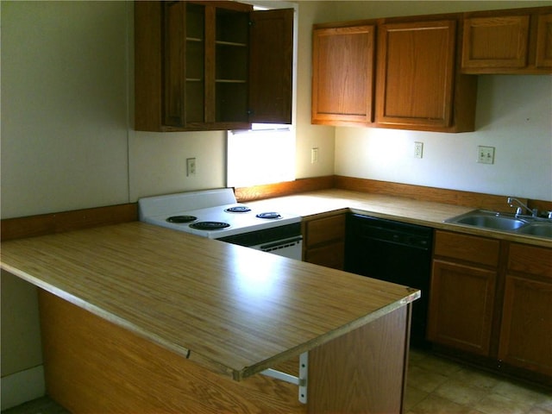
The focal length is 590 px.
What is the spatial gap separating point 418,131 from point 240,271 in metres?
2.14

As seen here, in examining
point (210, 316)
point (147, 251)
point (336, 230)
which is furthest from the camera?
point (336, 230)

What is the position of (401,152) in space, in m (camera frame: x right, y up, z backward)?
(0.90, 0.39, -4.20)

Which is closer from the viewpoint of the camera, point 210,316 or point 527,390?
point 210,316

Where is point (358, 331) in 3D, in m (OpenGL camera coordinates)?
(0.27, -0.41, -1.96)

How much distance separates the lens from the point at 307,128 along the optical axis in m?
4.32

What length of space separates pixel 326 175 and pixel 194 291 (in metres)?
2.62

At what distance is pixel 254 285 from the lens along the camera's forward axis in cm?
218

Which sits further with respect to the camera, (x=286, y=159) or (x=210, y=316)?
(x=286, y=159)

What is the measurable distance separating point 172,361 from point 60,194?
3.95 ft

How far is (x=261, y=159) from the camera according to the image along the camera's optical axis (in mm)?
4051

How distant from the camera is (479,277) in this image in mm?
3271

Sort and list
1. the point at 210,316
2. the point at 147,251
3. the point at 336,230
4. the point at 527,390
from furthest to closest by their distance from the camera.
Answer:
the point at 336,230 > the point at 527,390 > the point at 147,251 > the point at 210,316

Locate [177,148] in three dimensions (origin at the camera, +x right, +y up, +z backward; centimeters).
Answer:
(-59, 35, -348)

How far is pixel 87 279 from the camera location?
7.30 feet

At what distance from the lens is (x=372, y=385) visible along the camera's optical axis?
6.79 ft

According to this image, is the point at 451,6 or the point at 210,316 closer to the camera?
the point at 210,316

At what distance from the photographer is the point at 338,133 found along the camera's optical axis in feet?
15.0

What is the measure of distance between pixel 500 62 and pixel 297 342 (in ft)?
7.71

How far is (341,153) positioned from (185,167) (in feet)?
4.84

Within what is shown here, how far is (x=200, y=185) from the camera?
12.0 ft

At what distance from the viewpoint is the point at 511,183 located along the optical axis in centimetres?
369

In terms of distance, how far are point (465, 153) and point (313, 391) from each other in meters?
2.55
